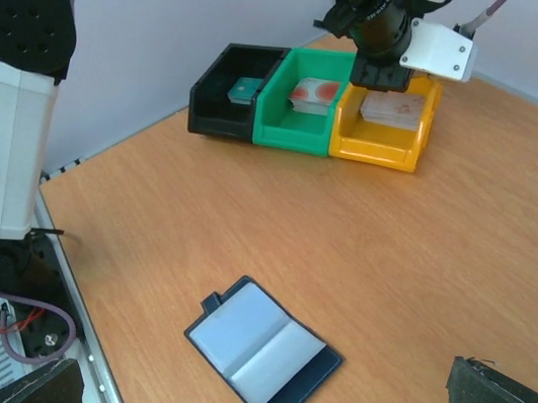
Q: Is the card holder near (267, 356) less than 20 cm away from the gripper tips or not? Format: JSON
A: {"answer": false}
